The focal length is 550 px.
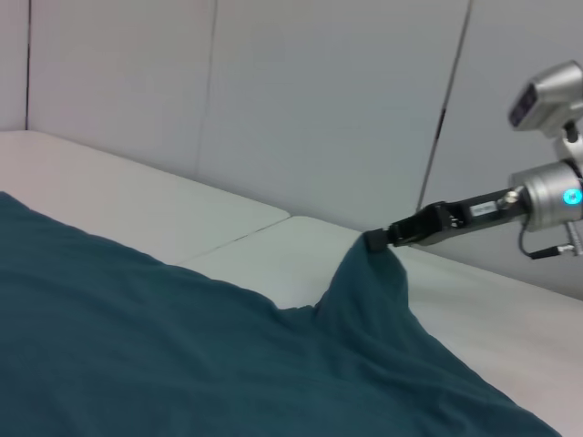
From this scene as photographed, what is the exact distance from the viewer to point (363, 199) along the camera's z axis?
81.7cm

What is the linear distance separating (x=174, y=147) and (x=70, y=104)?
22.8cm

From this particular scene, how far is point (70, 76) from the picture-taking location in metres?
0.990

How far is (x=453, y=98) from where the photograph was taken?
29.15 inches

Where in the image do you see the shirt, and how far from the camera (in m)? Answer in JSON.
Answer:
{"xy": [183, 346], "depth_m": 0.426}

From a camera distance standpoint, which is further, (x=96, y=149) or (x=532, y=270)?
(x=96, y=149)

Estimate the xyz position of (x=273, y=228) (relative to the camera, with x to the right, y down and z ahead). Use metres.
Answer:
(-0.016, 0.008, 0.765)

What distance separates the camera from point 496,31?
0.702m

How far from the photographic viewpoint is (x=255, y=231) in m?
0.735

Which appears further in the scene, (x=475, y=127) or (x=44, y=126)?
(x=44, y=126)

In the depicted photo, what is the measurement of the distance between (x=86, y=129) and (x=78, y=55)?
0.416 ft

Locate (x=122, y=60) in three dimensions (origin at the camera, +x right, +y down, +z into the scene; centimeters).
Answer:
(-27.4, -27.2, 94.0)

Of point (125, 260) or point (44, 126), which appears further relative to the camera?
point (44, 126)

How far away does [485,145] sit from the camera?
737mm

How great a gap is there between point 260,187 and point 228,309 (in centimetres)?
41.1

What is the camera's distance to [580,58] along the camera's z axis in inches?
26.40

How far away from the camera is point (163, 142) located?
37.04 inches

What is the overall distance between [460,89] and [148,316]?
1.661ft
